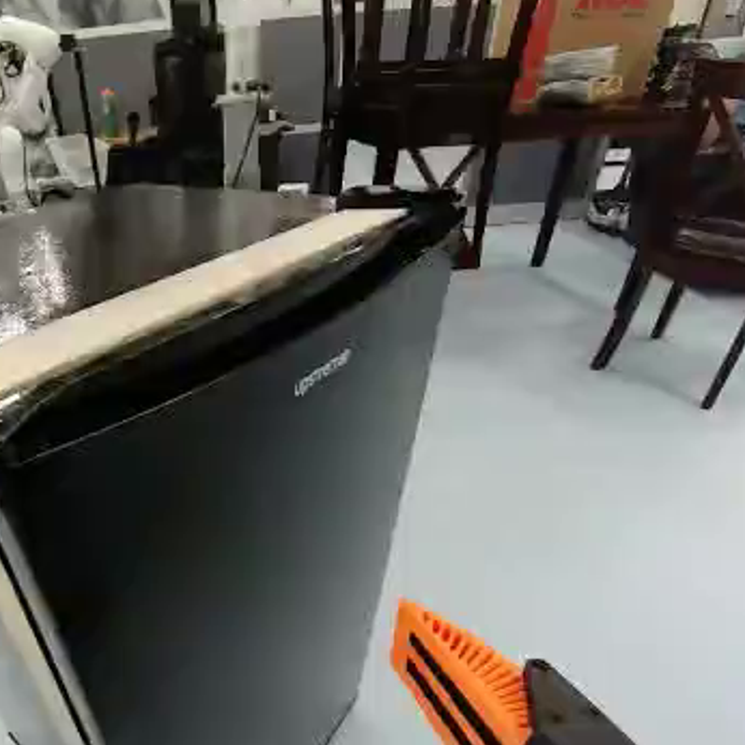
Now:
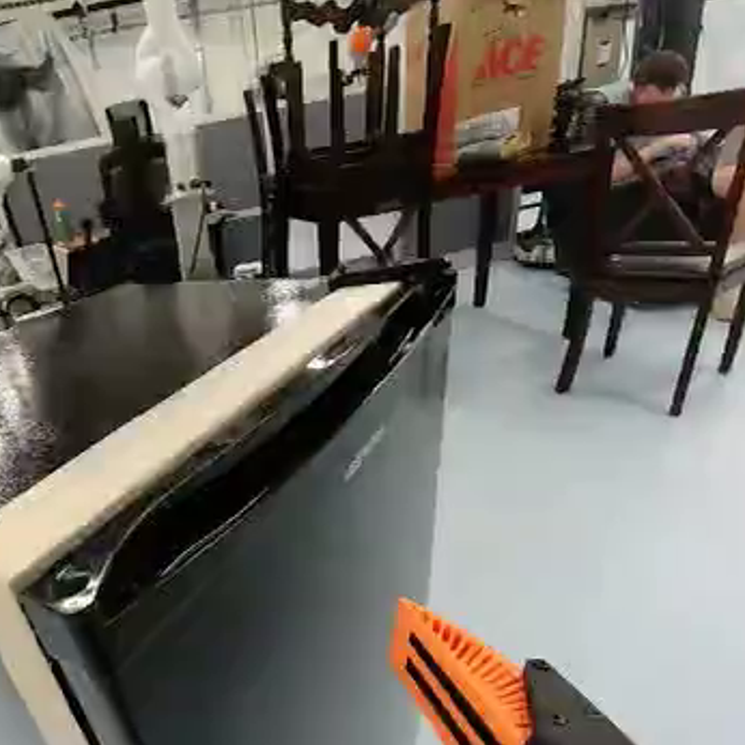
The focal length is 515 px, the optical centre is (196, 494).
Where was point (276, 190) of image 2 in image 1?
[340, 106]
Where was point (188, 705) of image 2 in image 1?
[102, 563]
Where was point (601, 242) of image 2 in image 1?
[673, 212]
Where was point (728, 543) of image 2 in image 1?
[720, 542]
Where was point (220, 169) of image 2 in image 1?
[282, 72]
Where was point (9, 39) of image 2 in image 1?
out of view
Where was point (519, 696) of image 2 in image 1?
on the gripper
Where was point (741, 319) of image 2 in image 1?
out of view
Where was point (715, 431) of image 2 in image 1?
out of view
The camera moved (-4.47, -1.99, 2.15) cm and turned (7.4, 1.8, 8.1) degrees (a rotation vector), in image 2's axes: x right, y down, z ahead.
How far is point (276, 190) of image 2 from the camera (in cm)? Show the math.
Same point in image 1: (340, 106)
Lens distortion: small
With the camera's turn undone = (340, 106) rotated by (-7.4, -1.8, -8.1) degrees = (265, 190)
Disparity in x = 265 - 276 = -11 px
Pixels from centre = 265 - 196 = 69 px
Depth = (focal length × move right - pixels from centre × move ahead) / disparity = (515 × (-4.47) - 69 × 2.15) / (-11) = (-2302.05 - 148.35) / (-11) = -2450.4 / (-11) = 222.8 cm
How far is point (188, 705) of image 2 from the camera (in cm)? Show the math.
Same point in image 1: (102, 563)
Lens distortion: small
With the camera's turn undone = (102, 563) rotated by (-7.4, -1.8, -8.1) degrees = (98, 647)
Disparity in x = 98 - 188 = -90 px
Pixels from centre = 98 - 196 = -98 px
Depth = (focal length × move right - pixels from centre × move ahead) / disparity = (515 × (-4.47) - (-98) × 2.15) / (-90) = (-2302.05 - (-210.7)) / (-90) = -2091.35 / (-90) = 23.2 cm
